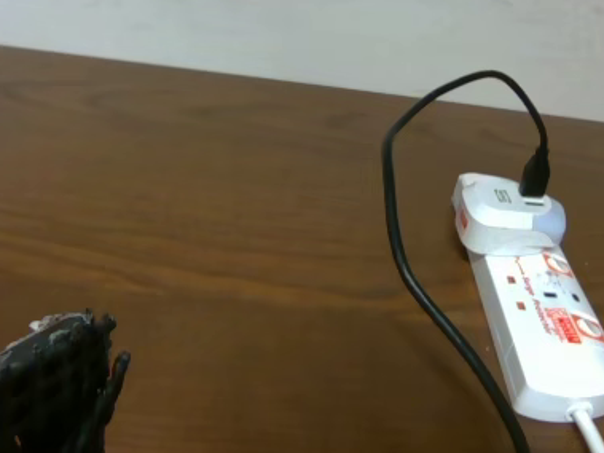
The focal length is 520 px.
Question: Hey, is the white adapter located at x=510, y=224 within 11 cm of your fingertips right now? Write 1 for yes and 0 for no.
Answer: 0

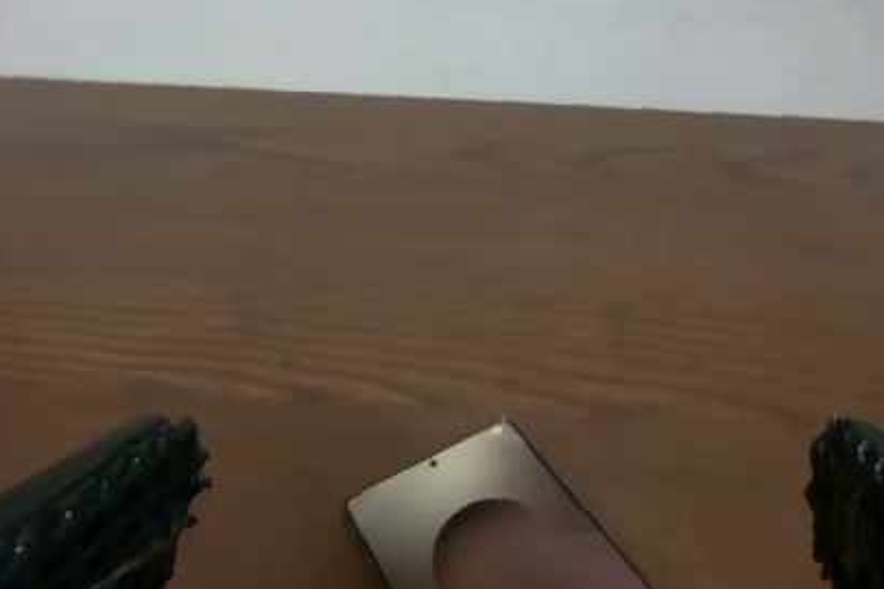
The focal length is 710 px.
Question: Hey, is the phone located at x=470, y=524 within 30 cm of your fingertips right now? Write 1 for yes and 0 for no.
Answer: 1

